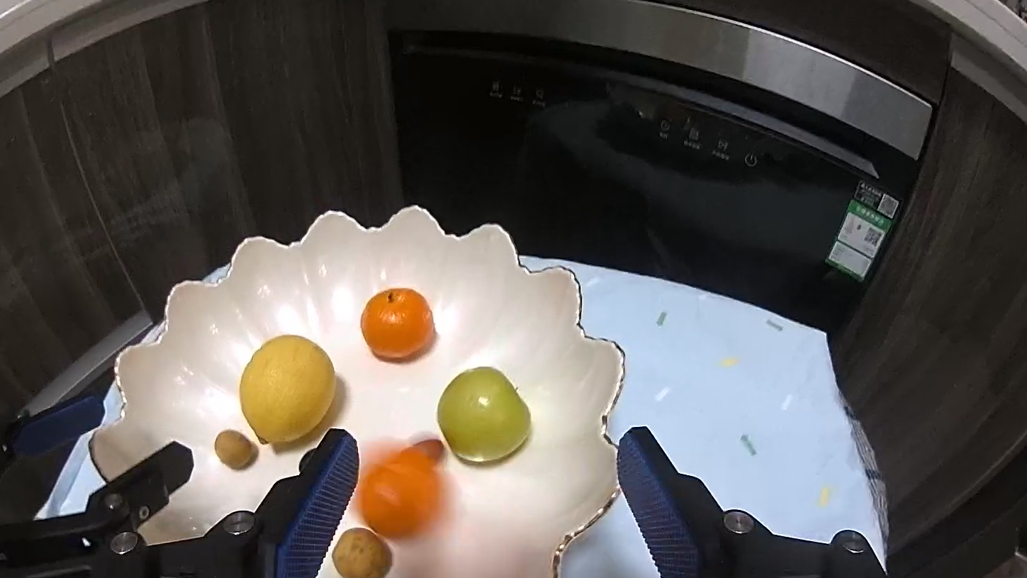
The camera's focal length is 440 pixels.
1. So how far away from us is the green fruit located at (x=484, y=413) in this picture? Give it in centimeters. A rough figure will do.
20 centimeters.
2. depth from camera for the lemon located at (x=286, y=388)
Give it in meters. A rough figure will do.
0.21 meters.
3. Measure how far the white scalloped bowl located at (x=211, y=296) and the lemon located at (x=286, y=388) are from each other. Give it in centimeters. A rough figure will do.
11 centimeters.
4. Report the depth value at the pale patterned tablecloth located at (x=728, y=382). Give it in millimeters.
266 millimeters.
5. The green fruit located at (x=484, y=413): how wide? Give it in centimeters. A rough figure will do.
4 centimeters.
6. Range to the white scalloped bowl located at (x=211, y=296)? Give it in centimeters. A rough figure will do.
25 centimeters.
